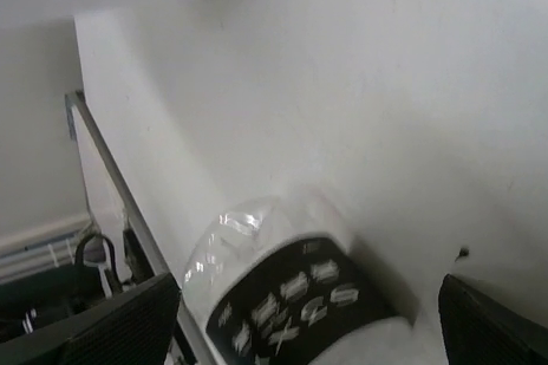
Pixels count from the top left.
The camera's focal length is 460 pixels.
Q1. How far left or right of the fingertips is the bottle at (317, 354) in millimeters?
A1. 3 mm to the right.

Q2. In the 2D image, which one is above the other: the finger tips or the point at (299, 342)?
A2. The finger tips.

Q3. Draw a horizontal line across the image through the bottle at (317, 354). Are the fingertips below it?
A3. No.

